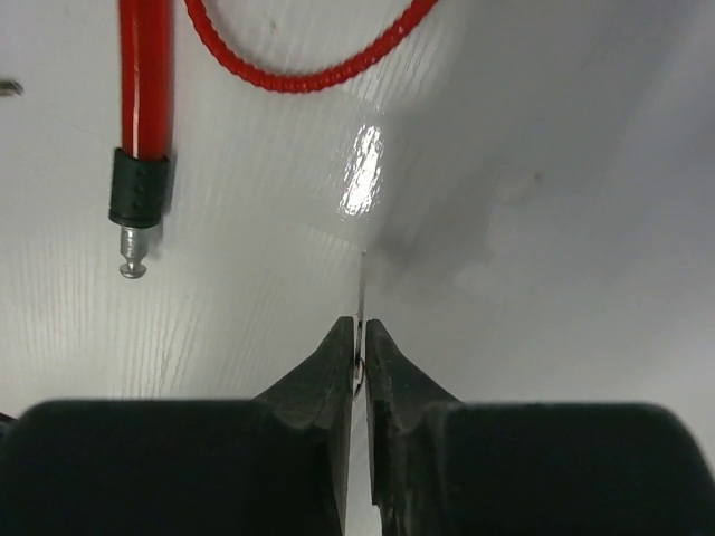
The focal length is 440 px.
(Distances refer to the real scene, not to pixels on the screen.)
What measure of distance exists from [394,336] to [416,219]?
0.168 ft

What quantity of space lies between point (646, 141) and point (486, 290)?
0.223 ft

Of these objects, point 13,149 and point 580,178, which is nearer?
point 580,178

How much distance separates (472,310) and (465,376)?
32mm

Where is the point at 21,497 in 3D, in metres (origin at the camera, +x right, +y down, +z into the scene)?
(-0.024, 0.016, 0.030)

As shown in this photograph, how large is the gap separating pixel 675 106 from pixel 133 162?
0.17m

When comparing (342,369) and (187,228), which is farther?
(187,228)

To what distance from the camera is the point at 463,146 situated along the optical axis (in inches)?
5.44

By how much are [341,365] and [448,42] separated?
3.77 inches

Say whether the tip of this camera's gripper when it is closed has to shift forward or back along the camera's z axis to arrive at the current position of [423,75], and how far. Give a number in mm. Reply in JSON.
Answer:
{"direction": "back", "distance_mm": 19}

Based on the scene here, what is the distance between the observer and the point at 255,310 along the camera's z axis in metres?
0.18

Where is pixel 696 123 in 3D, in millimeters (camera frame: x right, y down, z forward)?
(96, -43, 124)

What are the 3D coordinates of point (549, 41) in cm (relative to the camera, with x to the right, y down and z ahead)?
(5.2, -6.5, 12.1)

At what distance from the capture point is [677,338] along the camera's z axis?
157 mm

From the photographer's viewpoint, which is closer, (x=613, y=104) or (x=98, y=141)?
(x=613, y=104)

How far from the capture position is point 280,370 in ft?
0.64

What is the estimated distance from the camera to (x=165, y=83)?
0.455ft

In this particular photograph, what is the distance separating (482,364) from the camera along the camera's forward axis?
0.18m

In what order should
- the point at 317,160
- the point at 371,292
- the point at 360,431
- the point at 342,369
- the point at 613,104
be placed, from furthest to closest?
the point at 360,431 > the point at 371,292 > the point at 317,160 > the point at 613,104 > the point at 342,369

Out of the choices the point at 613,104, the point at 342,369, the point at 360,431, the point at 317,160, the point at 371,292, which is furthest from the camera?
the point at 360,431

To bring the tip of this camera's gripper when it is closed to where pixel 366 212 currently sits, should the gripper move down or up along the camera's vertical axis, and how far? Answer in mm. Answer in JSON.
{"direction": "up", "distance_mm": 40}

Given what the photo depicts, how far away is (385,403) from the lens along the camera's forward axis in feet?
0.25

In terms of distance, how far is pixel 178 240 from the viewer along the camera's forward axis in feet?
0.57

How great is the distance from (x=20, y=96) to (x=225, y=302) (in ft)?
0.34

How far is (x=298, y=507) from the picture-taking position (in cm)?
5.5

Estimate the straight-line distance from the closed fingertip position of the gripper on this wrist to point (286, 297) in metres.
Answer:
0.04

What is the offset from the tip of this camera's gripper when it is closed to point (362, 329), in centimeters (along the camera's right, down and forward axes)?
(0.1, 0.4, 2.8)
